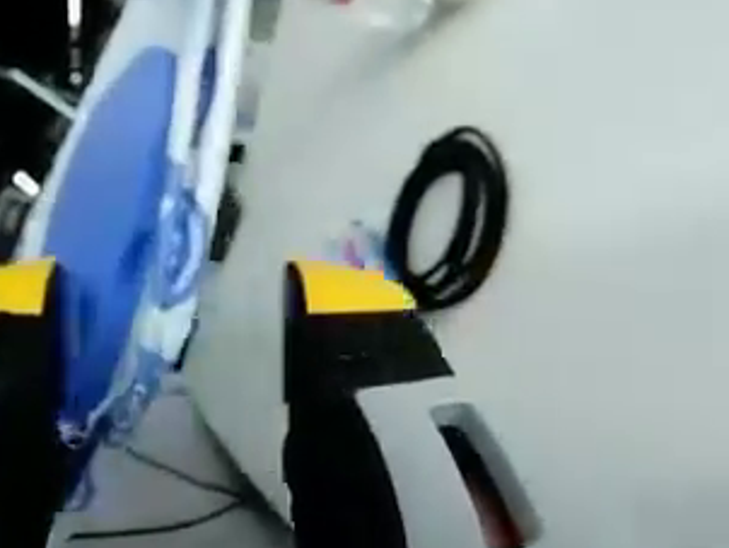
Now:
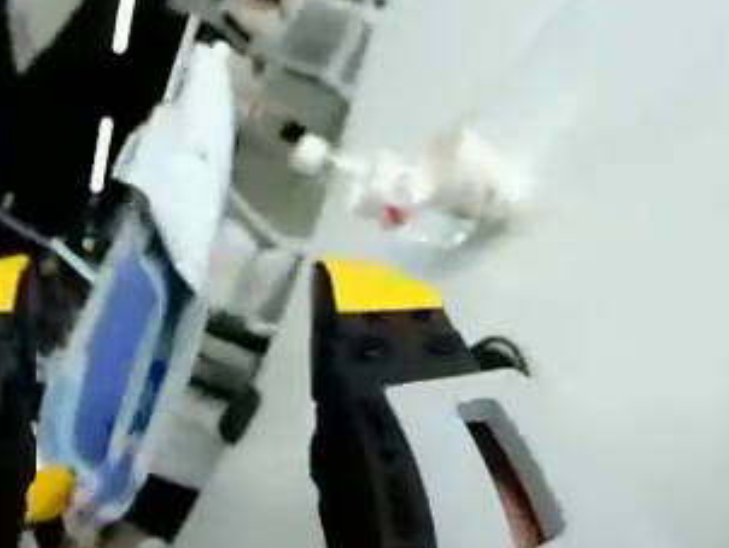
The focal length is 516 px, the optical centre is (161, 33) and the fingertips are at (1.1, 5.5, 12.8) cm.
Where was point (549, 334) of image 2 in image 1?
[523, 124]
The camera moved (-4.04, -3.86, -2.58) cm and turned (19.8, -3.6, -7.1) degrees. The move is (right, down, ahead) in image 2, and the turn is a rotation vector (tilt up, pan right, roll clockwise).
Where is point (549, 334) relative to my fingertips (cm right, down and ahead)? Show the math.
In image 1: (523, 124)
Lens distortion: too large to triangulate
Depth by eye ≈ 20.5 cm
Right of the camera ≈ 23.6 cm
Down from the camera ≈ 18.4 cm
Offset = (right, down, depth) - fingertips = (23.6, 18.4, 20.5) - (1.1, 5.5, 12.8) = (22.5, 12.9, 7.7) cm
Between the fingers? no
